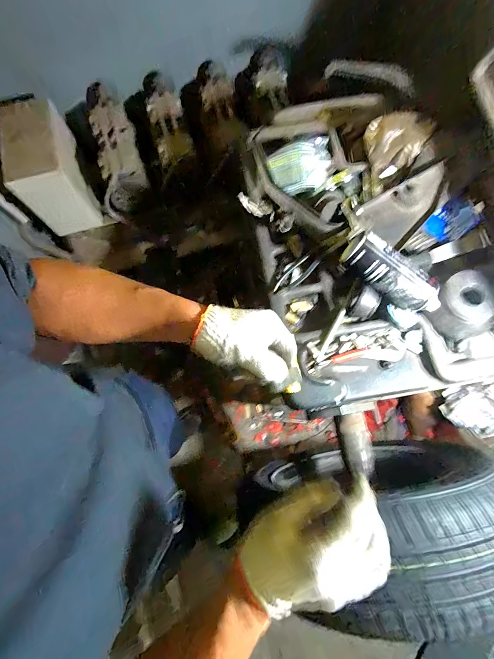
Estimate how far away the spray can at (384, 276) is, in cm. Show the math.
Opposite edges: (349, 242), (439, 307)
Physical size ≈ 19.4 cm
Size in the image = sqrt((439 - 349)^2 + (307 - 242)^2) = 111 px
Focal length ≈ 300 px
Distance = focal length * physical size / size in the image = 300 * 19.4 / 111 = 52.4 cm
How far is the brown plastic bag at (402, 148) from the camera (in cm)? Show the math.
Opposite edges: (395, 111), (395, 185)
Physical size ≈ 15.8 cm
Size in the image = 185 - 111 = 74 px
Distance = focal length * physical size / size in the image = 300 * 15.8 / 74 = 64.1 cm
